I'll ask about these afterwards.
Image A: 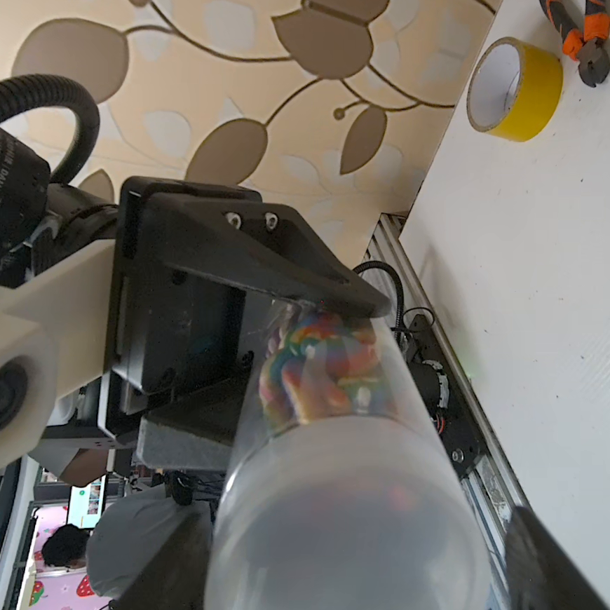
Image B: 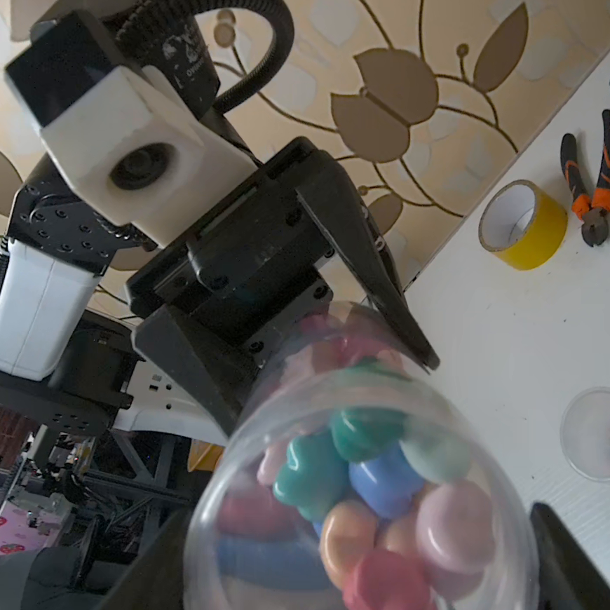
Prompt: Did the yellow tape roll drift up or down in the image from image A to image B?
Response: down

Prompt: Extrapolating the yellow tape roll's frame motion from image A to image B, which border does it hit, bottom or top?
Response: bottom

